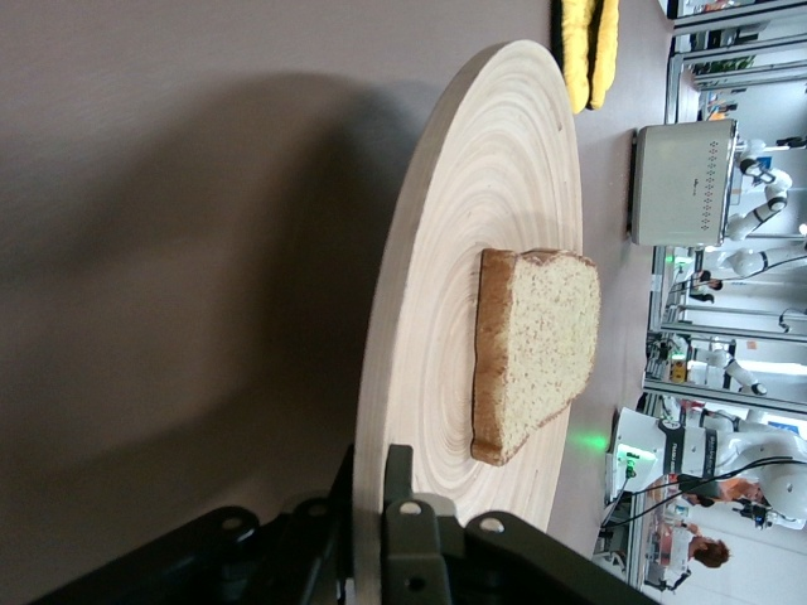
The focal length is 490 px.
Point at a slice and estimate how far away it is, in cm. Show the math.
Location: (539, 295)
Edges: (530, 435), (542, 250)
Size in pixels = sqrt((542 - 530)^2 + (435 - 250)^2) = 185 px
Physical size: about 10.6 cm
Distance from the camera = focal length * physical size / size in pixels = 490 * 10.6 / 185 = 28.1 cm
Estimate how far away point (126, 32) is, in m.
0.14
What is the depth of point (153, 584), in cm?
9.3
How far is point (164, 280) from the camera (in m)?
0.15
